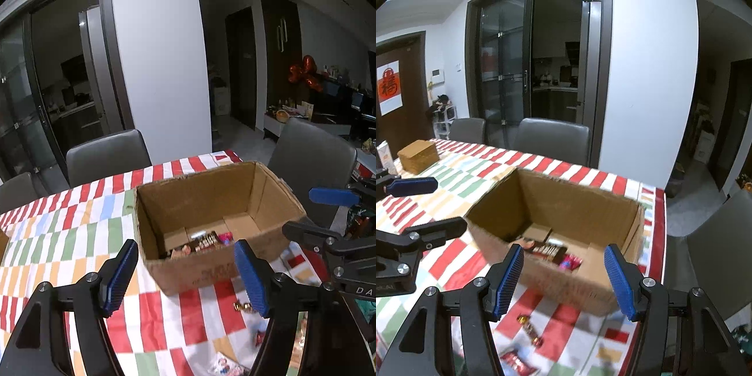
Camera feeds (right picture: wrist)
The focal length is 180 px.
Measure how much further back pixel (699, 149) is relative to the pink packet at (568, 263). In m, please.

Pixel (699, 149) is farther by 2.21 meters.

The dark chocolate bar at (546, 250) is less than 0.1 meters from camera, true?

nope

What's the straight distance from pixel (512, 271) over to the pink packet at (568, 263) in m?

I'd say 0.23 meters.

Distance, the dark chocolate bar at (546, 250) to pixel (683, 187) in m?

It's about 2.20 meters.

